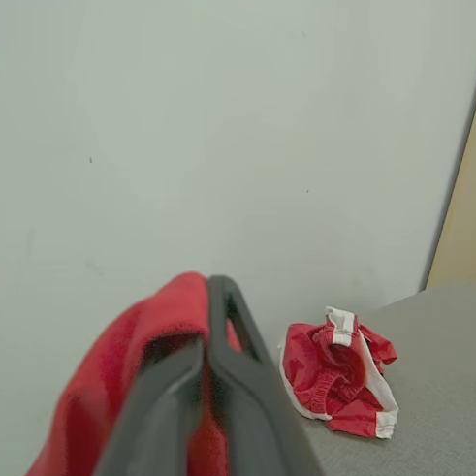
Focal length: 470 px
Operator: Would you mind estimating how wide the red garment @ column 335, row 352 is? Tell me briefly.
Robot: In reality, the red garment @ column 335, row 352 is 122 millimetres wide.
Operator: depth of the red garment @ column 335, row 352
Tell me briefly.
Robot: The red garment @ column 335, row 352 lies at roughly 580 millimetres from the camera.
